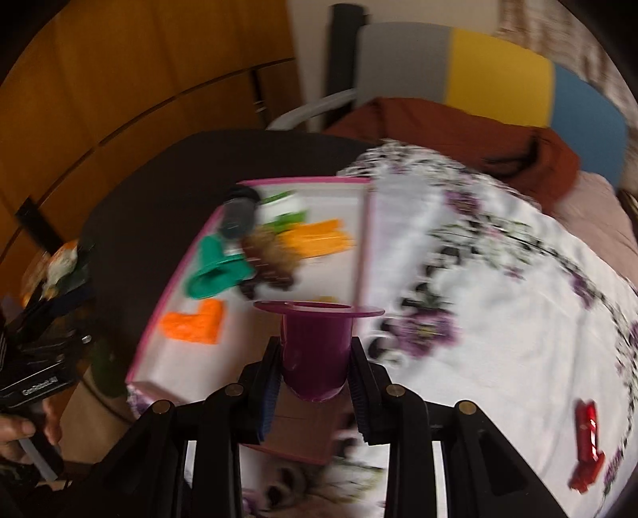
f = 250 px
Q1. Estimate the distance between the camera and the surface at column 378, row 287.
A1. 226 mm

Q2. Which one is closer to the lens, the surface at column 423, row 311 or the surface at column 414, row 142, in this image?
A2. the surface at column 423, row 311

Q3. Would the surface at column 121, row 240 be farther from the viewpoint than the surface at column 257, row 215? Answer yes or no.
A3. yes

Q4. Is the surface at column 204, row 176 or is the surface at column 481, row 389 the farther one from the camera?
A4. the surface at column 204, row 176

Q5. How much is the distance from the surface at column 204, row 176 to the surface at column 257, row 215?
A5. 277 mm

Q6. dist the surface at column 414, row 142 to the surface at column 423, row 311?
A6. 488 mm

